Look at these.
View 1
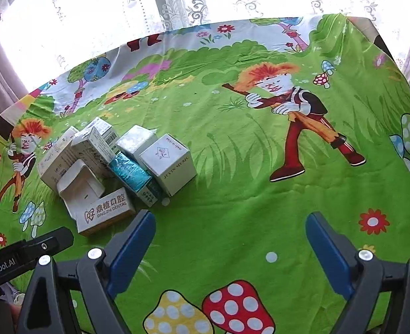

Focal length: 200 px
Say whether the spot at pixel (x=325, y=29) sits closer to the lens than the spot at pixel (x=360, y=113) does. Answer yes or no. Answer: no
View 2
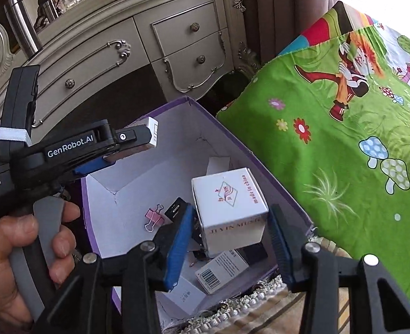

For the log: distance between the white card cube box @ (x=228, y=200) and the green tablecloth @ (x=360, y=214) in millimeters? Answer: Straight-line distance, the white card cube box @ (x=228, y=200) to the green tablecloth @ (x=360, y=214): 183 mm.
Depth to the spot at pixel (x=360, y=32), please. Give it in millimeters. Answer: The distance between the camera and the spot at pixel (x=360, y=32) comes out to 271 mm.
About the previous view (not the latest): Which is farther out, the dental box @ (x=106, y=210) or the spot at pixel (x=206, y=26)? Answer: Ranking the dental box @ (x=106, y=210) and the spot at pixel (x=206, y=26) by depth, the farther comes out as the spot at pixel (x=206, y=26).
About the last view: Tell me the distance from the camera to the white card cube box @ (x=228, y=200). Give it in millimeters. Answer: From the lens, the white card cube box @ (x=228, y=200) is about 106 mm away.
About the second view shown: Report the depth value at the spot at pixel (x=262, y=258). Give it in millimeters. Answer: The estimated depth of the spot at pixel (x=262, y=258) from the camera is 264 mm.
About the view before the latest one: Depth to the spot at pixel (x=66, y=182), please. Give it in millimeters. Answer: The z-distance from the camera to the spot at pixel (x=66, y=182) is 243 mm.
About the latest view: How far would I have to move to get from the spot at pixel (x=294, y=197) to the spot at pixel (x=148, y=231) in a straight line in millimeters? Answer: A straight line from the spot at pixel (x=294, y=197) to the spot at pixel (x=148, y=231) would be 259 mm long.
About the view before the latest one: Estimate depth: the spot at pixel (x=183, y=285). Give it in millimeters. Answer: The camera is separated from the spot at pixel (x=183, y=285) by 160 mm.
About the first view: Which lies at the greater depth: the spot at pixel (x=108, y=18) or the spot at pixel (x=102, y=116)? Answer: From the camera's viewpoint, the farther of the spot at pixel (x=108, y=18) and the spot at pixel (x=102, y=116) is the spot at pixel (x=108, y=18).
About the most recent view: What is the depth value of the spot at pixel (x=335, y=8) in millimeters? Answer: The distance between the lens and the spot at pixel (x=335, y=8) is 245 mm.
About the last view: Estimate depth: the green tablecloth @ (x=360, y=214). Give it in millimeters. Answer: The distance from the camera to the green tablecloth @ (x=360, y=214) is 178 mm.
